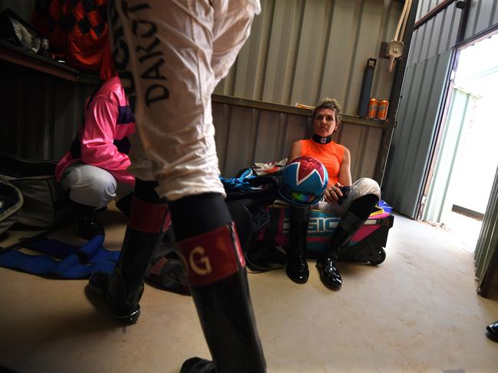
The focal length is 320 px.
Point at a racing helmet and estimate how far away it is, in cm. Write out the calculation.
Pixel: (303, 181)
Edge pixels: (288, 201), (318, 161)
Span in the image = √((318 - 288)² + (201 - 161)²) = 50 px
Actual span ≈ 24.4 cm
Distance = focal length × actual span / span in the image = 320 × 24.4 / 50 = 156.2 cm
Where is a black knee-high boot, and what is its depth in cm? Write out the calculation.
Pixel: (133, 258)
Edge pixels: (113, 315), (153, 183)
Span in the image = √((153 - 113)² + (315 - 183)²) = 138 px
Actual span ≈ 41.7 cm
Distance = focal length × actual span / span in the image = 320 × 41.7 / 138 = 96.7 cm
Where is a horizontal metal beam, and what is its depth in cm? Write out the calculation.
Pixel: (292, 109)
Edge pixels: (211, 97), (386, 125)
Span in the image = √((386 - 211)² + (125 - 97)²) = 177 px
Actual span ≈ 121.3 cm
Distance = focal length × actual span / span in the image = 320 × 121.3 / 177 = 219.3 cm
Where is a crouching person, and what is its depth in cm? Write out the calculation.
Pixel: (100, 158)
Edge pixels: (86, 238), (117, 76)
Span in the image = √((117 - 86)² + (238 - 76)²) = 165 px
Actual span ≈ 83.6 cm
Distance = focal length × actual span / span in the image = 320 × 83.6 / 165 = 162.1 cm
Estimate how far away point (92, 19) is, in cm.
195.5
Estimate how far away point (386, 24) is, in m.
2.274
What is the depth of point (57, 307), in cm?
112.1
